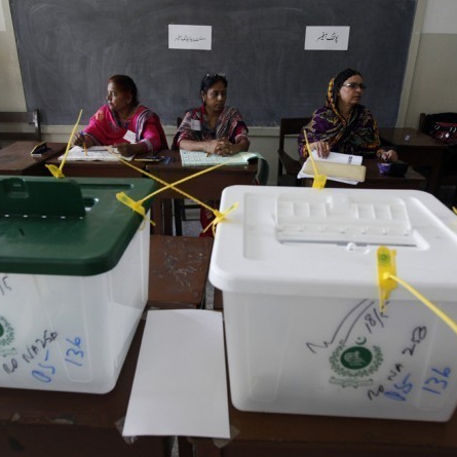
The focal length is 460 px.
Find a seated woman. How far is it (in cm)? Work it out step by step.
Position in the image: (213, 129)
Endpoints: (204, 236), (217, 74)
Span in the image = √((217 - 204)² + (236 - 74)²) = 163 px
True span ≈ 102.1 cm
Depth = focal length × true span / span in the image = 460 × 102.1 / 163 = 288.1 cm
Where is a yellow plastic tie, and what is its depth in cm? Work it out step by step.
Position in the image: (175, 183)
Endpoints: (110, 152), (227, 212)
Span in the image = √((227 - 110)² + (212 - 152)²) = 131 px
True span ≈ 29.2 cm
Depth = focal length × true span / span in the image = 460 × 29.2 / 131 = 102.5 cm
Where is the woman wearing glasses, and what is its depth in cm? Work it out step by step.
Position in the image: (344, 122)
Endpoints: (336, 75), (349, 153)
Span in the image = √((349 - 336)² + (153 - 75)²) = 79 px
True span ≈ 48.0 cm
Depth = focal length × true span / span in the image = 460 × 48.0 / 79 = 279.5 cm
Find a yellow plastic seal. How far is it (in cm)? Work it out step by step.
Position in the image: (385, 274)
Endpoints: (382, 312), (386, 246)
Span in the image = √((386 - 382)² + (312 - 246)²) = 66 px
True span ≈ 9.6 cm
Depth = focal length × true span / span in the image = 460 × 9.6 / 66 = 66.9 cm
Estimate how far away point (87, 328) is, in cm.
78.7
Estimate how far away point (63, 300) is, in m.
0.77
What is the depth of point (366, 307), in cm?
69.3
